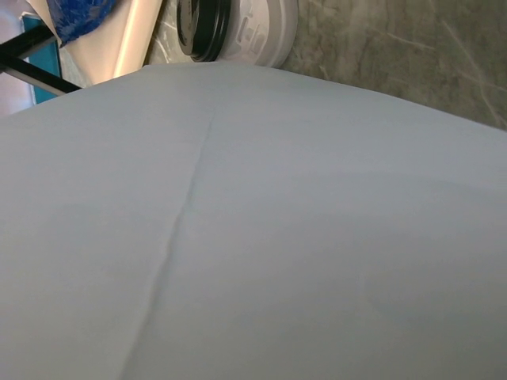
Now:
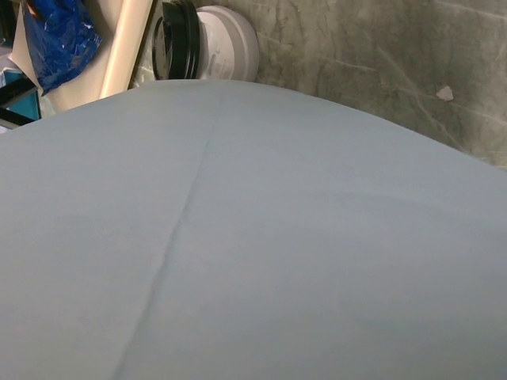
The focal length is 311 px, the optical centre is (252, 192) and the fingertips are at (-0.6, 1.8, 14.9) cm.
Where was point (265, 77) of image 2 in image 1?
[301, 47]
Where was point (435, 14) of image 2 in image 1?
out of view
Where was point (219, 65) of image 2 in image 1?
[251, 30]
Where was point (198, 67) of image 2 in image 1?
[227, 32]
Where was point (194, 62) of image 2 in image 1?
[223, 25]
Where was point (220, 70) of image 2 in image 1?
[252, 36]
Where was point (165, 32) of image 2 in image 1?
out of view
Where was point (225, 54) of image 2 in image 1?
[259, 18]
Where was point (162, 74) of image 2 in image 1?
[186, 35]
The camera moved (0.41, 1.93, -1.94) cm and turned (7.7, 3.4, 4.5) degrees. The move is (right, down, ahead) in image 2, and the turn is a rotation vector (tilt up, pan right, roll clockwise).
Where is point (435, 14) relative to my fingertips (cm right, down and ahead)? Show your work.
Same point in image 1: out of view, so can't triangulate
Depth ≈ 19.6 cm
Right of the camera ≈ 11.7 cm
Down from the camera ≈ -11.3 cm
Offset = (right, down, depth) - fingertips = (11.7, -11.3, 19.6) - (-0.6, 1.8, 14.9) = (12.3, -13.1, 4.7) cm
Between the fingers? no
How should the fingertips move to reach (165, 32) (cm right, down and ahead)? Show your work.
Same point in image 1: out of view, so can't triangulate
Depth ≈ 27.6 cm
Right of the camera ≈ -7.8 cm
Down from the camera ≈ -14.4 cm
Offset = (right, down, depth) - fingertips = (-7.8, -14.4, 27.6) - (-0.6, 1.8, 14.9) = (-7.2, -16.2, 12.7) cm
Between the fingers? no
